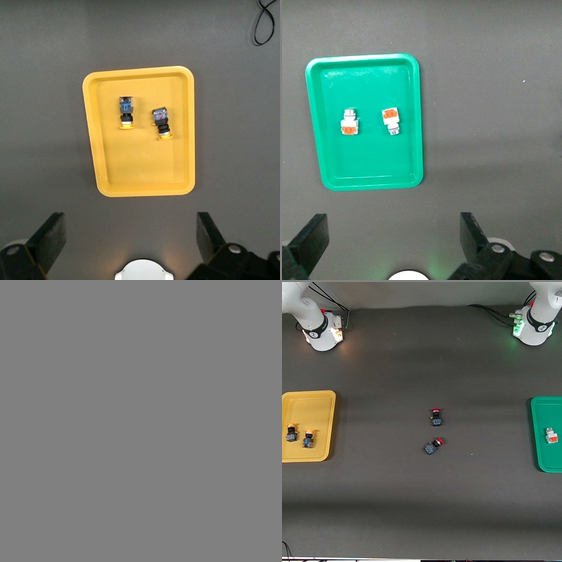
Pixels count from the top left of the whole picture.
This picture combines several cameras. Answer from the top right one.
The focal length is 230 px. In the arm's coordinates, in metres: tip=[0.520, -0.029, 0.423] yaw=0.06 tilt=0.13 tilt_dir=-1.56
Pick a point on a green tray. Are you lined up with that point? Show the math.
Green tray: at (366, 157)
Where the gripper would land: (405, 131)
Offset right in the image ≈ -0.107 m
Offset up in the image ≈ -0.067 m
Image right, in the arm's axes = (cos(yaw), sin(yaw)) = (cos(0.06), sin(0.06)) = (0.998, 0.060)
Image up, in the arm's axes = (-sin(yaw), cos(yaw)) = (-0.060, 0.998)
Move = offset right * image right + offset up * image up = -0.107 * (0.998, 0.060) + (-0.067) * (-0.060, 0.998) = (-0.103, -0.073) m
New position = tip + move = (0.520, -0.029) + (-0.103, -0.073) = (0.417, -0.102) m
Length of the move = sqrt((-0.103)^2 + (-0.073)^2) = 0.126 m
Lined up (within 0.02 m)? 0.126 >= 0.02, so no
